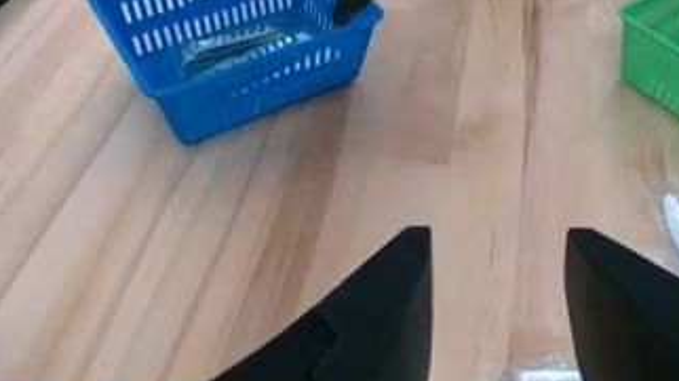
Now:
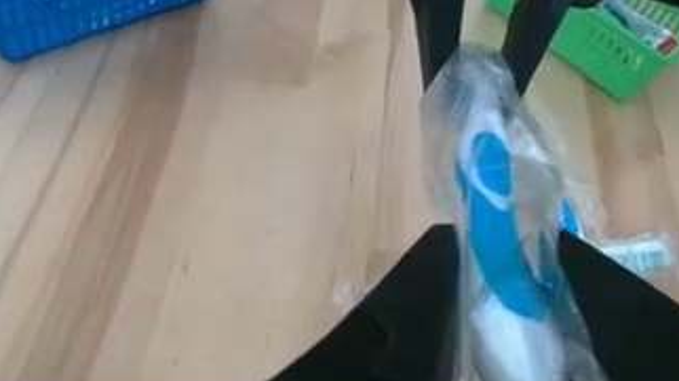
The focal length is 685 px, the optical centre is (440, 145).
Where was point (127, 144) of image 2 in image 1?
[285, 220]
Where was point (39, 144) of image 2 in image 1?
[209, 220]
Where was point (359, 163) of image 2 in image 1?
[499, 240]
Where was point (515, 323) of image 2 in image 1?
moved
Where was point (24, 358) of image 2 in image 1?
out of view
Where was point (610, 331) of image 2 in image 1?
on the gripper
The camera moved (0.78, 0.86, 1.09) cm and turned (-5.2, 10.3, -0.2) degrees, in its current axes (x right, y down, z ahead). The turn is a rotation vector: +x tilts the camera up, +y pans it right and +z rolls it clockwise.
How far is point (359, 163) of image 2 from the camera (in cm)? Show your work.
Same point in image 1: (499, 240)
Lens distortion: small
Corrected for the turn = (499, 240) rotated by (5.2, -10.3, 0.2) degrees = (375, 177)
Disparity in x = 375 - 359 = 16 px
Pixels from centre = 375 - 440 = -65 px
Depth = (focal length × move right - pixels from centre × move ahead) / disparity = (685 × 0.78 - (-65) × 1.09) / 16 = (534.3 - (-70.85)) / 16 = 605.15 / 16 = 37.8 cm
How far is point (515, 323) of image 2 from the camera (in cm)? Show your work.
Same point in image 1: it moved, so can't triangulate
Depth by eye ≈ 8.4 cm
